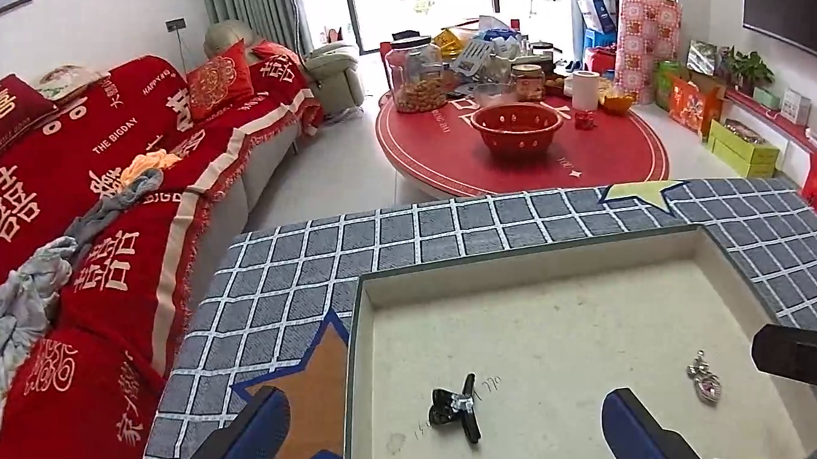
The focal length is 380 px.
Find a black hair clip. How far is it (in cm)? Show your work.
Position in the image: (456, 408)
Endpoints: (427, 415), (475, 410)
Apparent span = sqrt((475 - 427)**2 + (415 - 410)**2) = 48 px
True span ~ 2.8 cm
Distance = focal length * true span / apparent span = 380 * 2.8 / 48 = 22.2 cm
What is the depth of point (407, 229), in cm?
36.7
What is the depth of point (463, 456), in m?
0.196
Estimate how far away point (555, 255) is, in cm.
27.1
